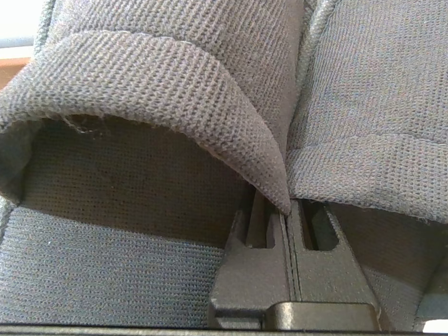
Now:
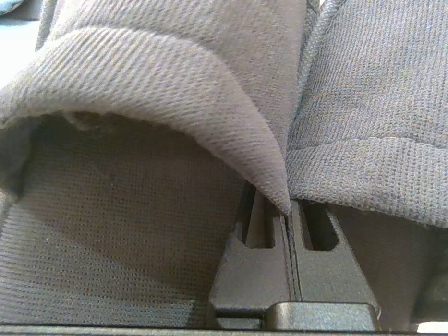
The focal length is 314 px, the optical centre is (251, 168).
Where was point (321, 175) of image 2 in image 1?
moved
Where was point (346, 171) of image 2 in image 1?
moved
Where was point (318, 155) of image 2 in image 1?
moved
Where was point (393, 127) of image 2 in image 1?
moved
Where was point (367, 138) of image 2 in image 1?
moved
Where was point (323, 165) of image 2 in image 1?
moved
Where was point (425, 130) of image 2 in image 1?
moved
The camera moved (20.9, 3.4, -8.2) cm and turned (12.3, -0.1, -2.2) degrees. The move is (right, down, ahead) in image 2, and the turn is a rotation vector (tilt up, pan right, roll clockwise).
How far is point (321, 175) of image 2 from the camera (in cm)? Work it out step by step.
Match in image 1: it moved, so can't triangulate
Depth ≈ 11.1 cm
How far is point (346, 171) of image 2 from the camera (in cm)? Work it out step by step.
Match in image 1: it moved, so can't triangulate
Depth ≈ 10.9 cm
